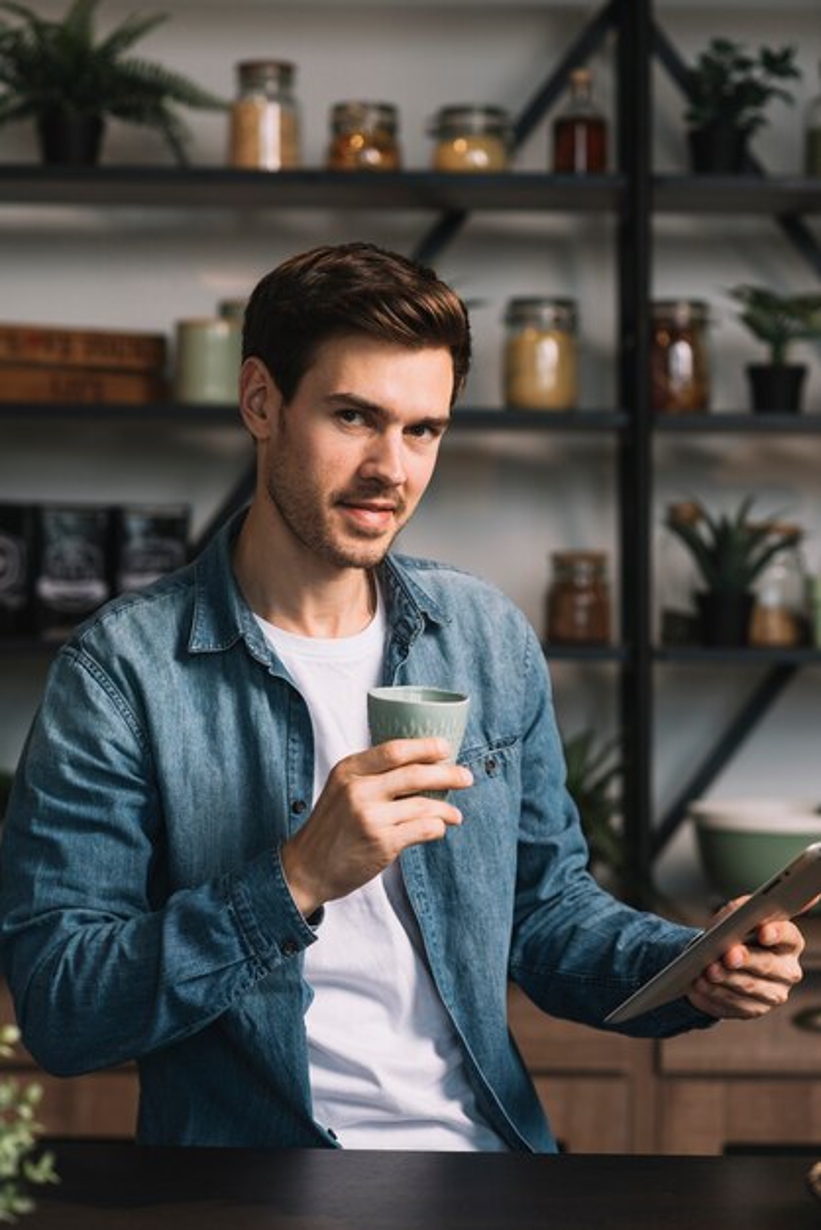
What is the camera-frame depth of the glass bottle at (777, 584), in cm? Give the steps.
Opposite edges: (791, 523), (774, 647)
Actual size across the line of sight ≈ 21.6 cm
Size in the image = √((791 − 774)² + (647 − 523)²) = 125 px
Focal length ≈ 1830 px
Distance from the camera = focal length × actual size / size in the image = 1830 × 21.6 / 125 = 316.2 cm
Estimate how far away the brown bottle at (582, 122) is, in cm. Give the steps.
Opposite edges: (581, 68), (581, 175)
Actual size across the line of sight ≈ 18.2 cm
Size in the image = 175 − 68 = 107 px
Distance from the camera = focal length × actual size / size in the image = 1830 × 18.2 / 107 = 311.3 cm
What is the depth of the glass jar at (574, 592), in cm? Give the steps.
Opposite edges: (577, 549), (577, 647)
Actual size across the line of sight ≈ 16.9 cm
Size in the image = 647 − 549 = 98 px
Distance from the camera = focal length × actual size / size in the image = 1830 × 16.9 / 98 = 315.6 cm
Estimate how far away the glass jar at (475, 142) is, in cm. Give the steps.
Opposite edges: (429, 135), (512, 135)
Actual size across the line of sight ≈ 14.0 cm
Size in the image = 512 − 429 = 83 px
Distance from the camera = focal length × actual size / size in the image = 1830 × 14.0 / 83 = 308.7 cm
